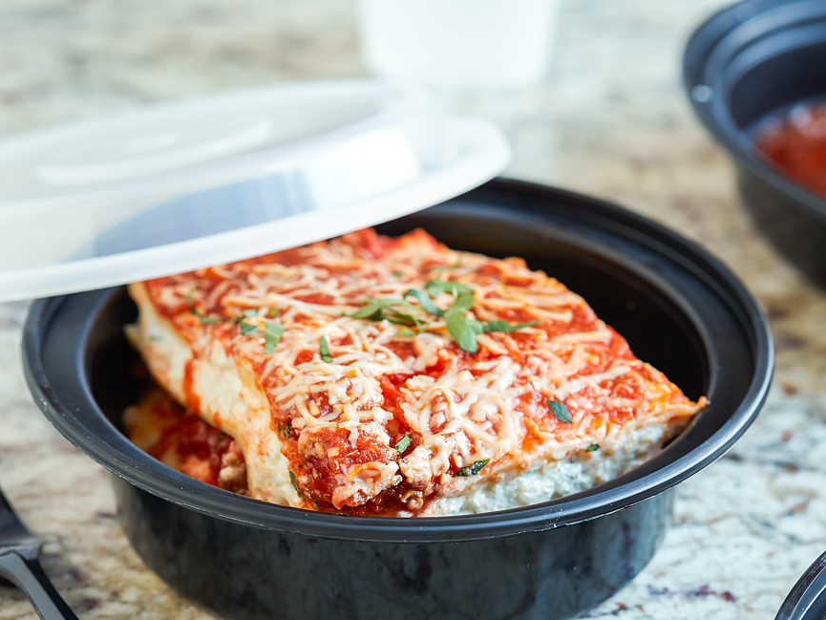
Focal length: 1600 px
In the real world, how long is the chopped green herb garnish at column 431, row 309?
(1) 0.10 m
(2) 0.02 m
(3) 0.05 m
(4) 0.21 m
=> 3
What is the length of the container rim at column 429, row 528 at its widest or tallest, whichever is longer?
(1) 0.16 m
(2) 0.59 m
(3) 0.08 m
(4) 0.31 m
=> 1
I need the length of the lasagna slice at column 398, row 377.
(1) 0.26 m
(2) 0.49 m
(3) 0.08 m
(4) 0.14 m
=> 4
